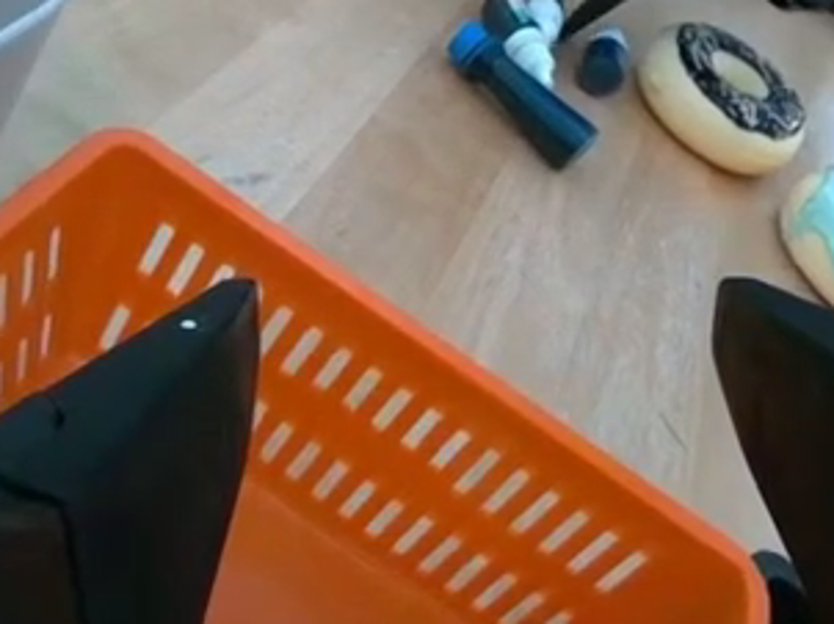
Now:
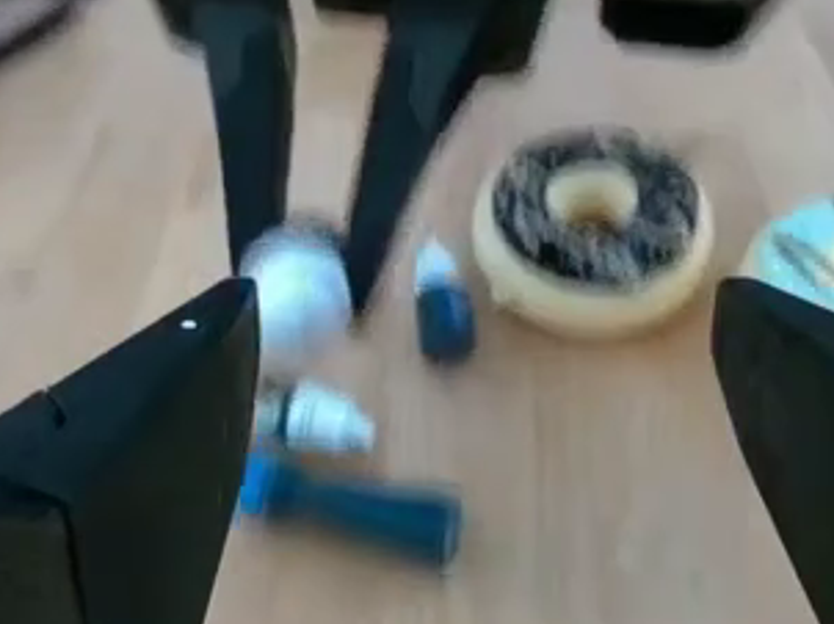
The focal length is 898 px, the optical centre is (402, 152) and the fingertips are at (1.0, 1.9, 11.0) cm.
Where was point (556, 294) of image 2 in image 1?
[695, 97]
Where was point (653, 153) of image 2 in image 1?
[788, 86]
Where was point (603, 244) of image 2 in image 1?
[742, 97]
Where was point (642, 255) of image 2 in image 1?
[761, 117]
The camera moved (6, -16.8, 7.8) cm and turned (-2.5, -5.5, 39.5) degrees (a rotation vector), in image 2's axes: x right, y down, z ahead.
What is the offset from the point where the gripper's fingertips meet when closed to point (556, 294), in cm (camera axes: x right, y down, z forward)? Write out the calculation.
Match in image 1: (695, 97)
Lens distortion: small
Without the rotation = (695, 97) rotated by (2.5, 5.5, -39.5) degrees = (669, -152)
Shift in y = -152 - 294 = -446 px
Pixels from centre = -152 - 152 = -304 px
Depth = (focal length * move down - pixels from centre * move ahead) / shift = (898 * (-16.8) - (-304) * 7.8) / (-446) = (-15086.4 - (-2371.2)) / (-446) = -12715.2 / (-446) = 28.5 cm
Right of the camera = (x - centre x) * depth / focal length = (556 - 402) * 28.5 / 898 = 4.9 cm
Down from the camera = (y - centre y) * depth / focal length = (294 - 152) * 28.5 / 898 = 4.5 cm
Offset = (right, down, depth) - fingertips = (4.9, 4.5, 28.5) - (1.0, 1.9, 11.0) = (3.9, 2.6, 17.5) cm
Is that point where the fingertips would close? no
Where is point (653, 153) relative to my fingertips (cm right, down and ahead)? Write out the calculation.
Match in image 1: (788, 86)
Lens distortion: small
Without the rotation = (788, 86) rotated by (2.5, 5.5, -39.5) degrees = (740, -227)
Shift in y = -227 - 153 = -380 px
Pixels from centre = -227 - 152 = -379 px
Depth = (focal length * move down - pixels from centre * move ahead) / shift = (898 * (-16.8) - (-379) * 7.8) / (-380) = (-15086.4 - (-2956.2)) / (-380) = -12130.2 / (-380) = 31.9 cm
Right of the camera = (x - centre x) * depth / focal length = (653 - 402) * 31.9 / 898 = 8.9 cm
Down from the camera = (y - centre y) * depth / focal length = (153 - 152) * 31.9 / 898 = 0.0 cm
Offset = (right, down, depth) - fingertips = (8.9, 0.0, 31.9) - (1.0, 1.9, 11.0) = (7.9, -1.9, 20.9) cm
Is that point where the fingertips would close? no
